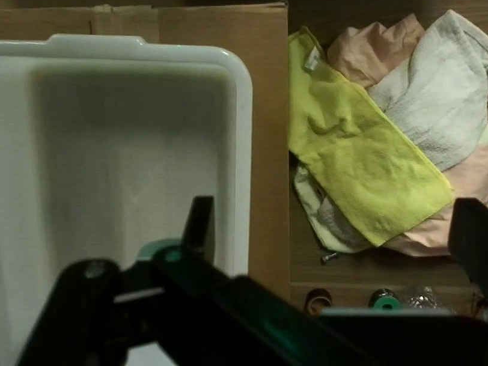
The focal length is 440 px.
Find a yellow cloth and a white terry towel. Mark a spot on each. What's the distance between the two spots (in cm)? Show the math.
Yellow cloth: pixel (386, 186), depth ≈ 68.6 cm
White terry towel: pixel (430, 94), depth ≈ 69.2 cm
Gap in the image plane ≈ 16.0 cm
Depth gap = 69.2 - 68.6 = 0.6 cm
Total distance = √(gap in the image plane² + depth gap²) = √(16.0² + 0.6²) = 16.0 cm
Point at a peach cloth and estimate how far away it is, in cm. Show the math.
Pixel: (371, 49)
Edge pixels: (341, 73), (411, 14)
Size in the image = √((411 - 341)² + (73 - 14)²) = 92 px
Physical size ≈ 14.0 cm
Depth = focal length × physical size / size in the image = 440 × 14.0 / 92 = 67.0 cm
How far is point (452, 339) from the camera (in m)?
0.09
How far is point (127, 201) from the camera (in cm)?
49.8
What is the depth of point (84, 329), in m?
0.09
